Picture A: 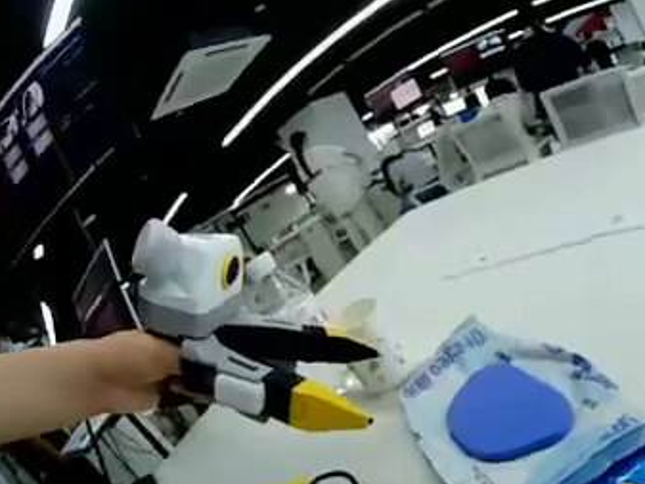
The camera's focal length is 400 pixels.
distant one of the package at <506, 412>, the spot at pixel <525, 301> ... spot at pixel <525, 301>
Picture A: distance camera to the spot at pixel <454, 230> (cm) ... 76.9
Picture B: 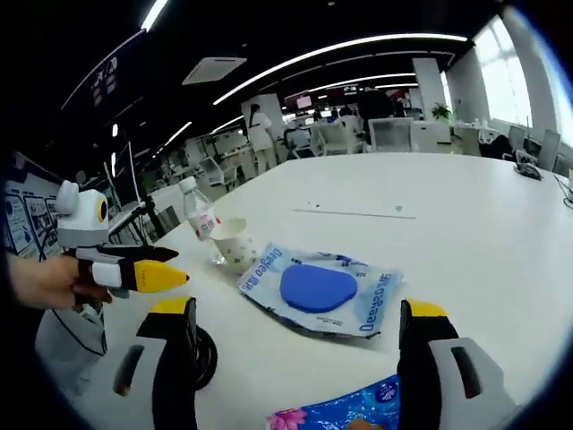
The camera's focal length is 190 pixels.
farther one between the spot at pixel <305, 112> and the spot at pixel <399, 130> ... spot at pixel <305, 112>
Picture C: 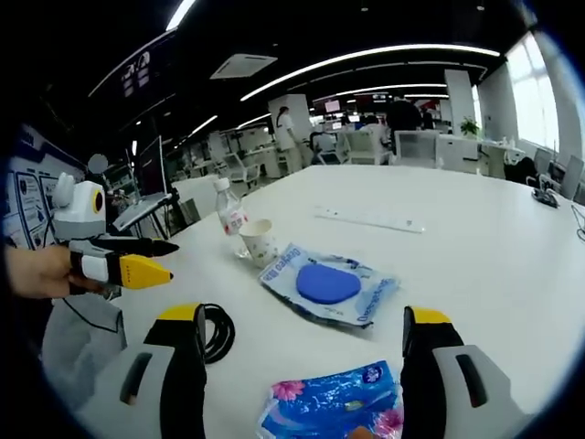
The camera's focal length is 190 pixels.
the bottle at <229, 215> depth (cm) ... 37.0
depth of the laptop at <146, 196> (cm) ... 72.6
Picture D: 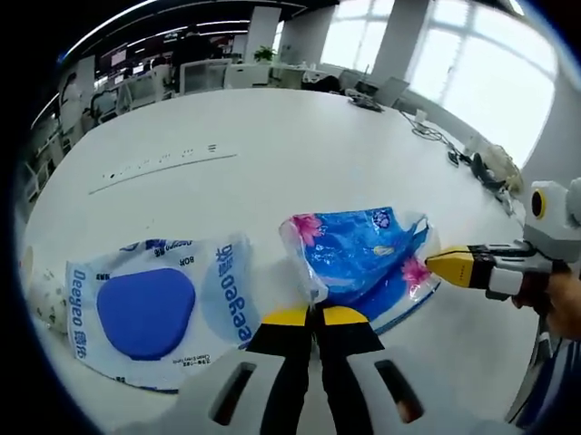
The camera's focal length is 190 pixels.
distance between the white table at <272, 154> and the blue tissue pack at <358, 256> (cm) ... 21.5
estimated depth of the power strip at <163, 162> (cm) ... 22.6
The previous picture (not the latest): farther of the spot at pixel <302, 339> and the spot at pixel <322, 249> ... spot at pixel <322, 249>
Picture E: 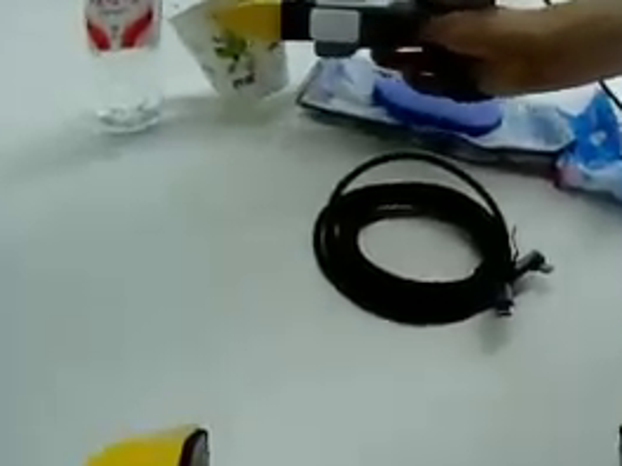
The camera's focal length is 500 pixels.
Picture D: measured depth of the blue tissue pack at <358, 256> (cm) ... 13.8
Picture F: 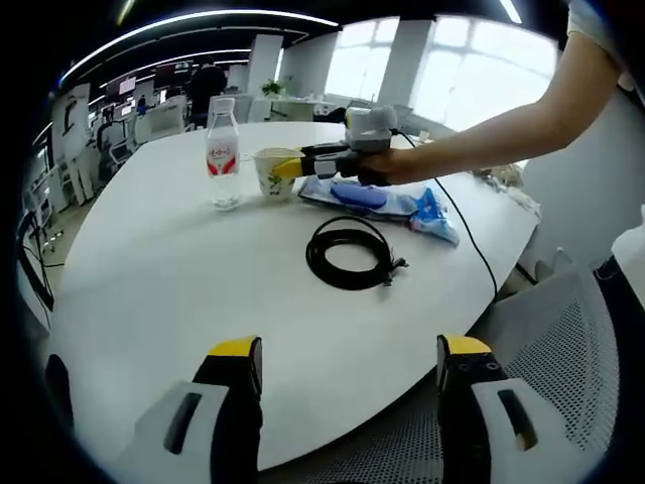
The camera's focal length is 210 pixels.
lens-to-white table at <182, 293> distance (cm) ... 18.2
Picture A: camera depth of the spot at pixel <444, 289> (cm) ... 52.6
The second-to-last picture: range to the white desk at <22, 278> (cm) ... 23.3
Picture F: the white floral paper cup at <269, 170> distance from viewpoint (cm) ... 30.5
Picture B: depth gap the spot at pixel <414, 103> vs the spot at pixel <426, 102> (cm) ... 58.7
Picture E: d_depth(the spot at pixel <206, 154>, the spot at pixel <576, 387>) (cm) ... 11.2
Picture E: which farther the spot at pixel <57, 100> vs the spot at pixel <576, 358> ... spot at pixel <57, 100>
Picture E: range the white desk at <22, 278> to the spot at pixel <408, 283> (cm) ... 20.3
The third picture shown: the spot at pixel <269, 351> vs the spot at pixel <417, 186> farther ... spot at pixel <417, 186>
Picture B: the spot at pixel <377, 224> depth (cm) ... 34.0
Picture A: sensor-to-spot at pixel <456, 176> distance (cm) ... 305.8
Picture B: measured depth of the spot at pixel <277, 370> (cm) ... 15.2
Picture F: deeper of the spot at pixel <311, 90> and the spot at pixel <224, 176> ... spot at pixel <311, 90>
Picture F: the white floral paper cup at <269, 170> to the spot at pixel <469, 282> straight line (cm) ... 36.1
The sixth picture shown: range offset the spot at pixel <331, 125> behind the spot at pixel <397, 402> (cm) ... 90.4
